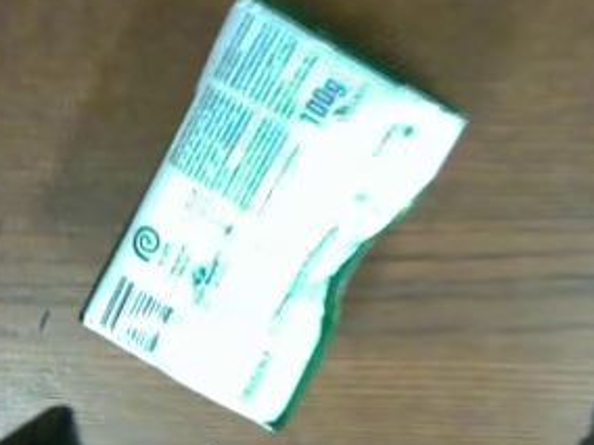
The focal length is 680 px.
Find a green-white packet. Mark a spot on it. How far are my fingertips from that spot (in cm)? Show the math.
Where the fingertips would meet: pixel (335, 440), depth ~ 9.5 cm
Green-white packet: pixel (312, 145), depth ~ 14.3 cm
Ahead = object depth - fingertip depth = 14.3 - 9.5 = 4.8 cm
Right of the fingertips ~ -0.5 cm
Down from the fingertips ~ -4.5 cm
Distance = sqrt(ahead**2 + right**2 + down**2) = sqrt(4.8**2 + (-0.5)**2 + (-4.5)**2) = 6.6 cm
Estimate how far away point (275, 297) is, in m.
0.150
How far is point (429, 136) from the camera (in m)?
0.148
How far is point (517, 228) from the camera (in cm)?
17.8
